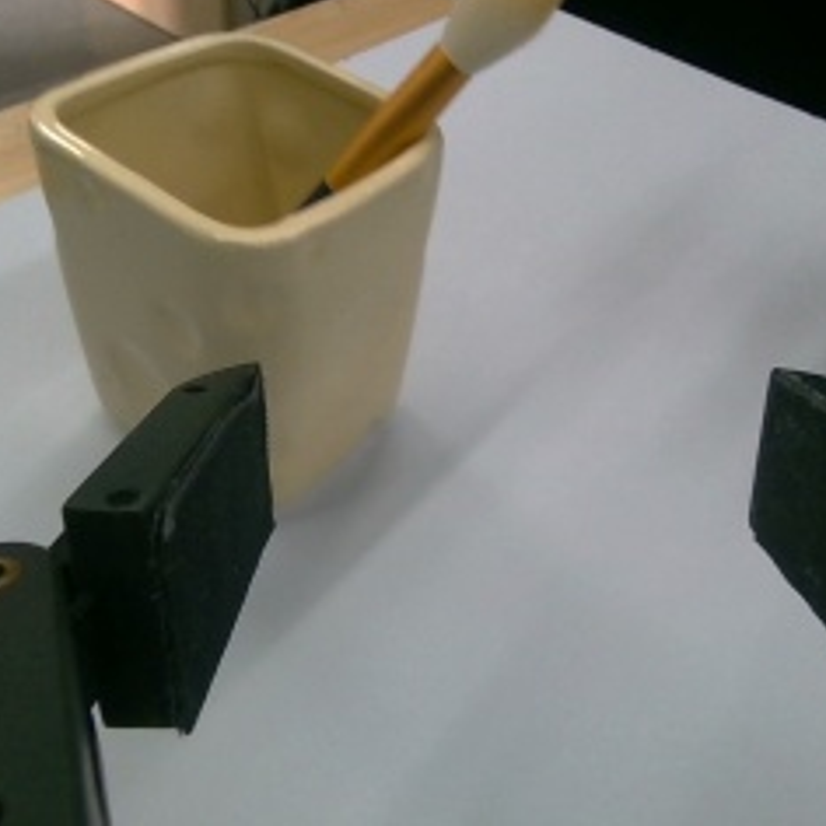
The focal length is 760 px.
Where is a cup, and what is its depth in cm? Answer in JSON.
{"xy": [239, 250], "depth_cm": 16.0}
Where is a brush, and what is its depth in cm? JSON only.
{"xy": [442, 75], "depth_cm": 18.8}
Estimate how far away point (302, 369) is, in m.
0.19
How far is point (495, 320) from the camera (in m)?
0.33
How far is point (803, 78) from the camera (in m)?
0.64
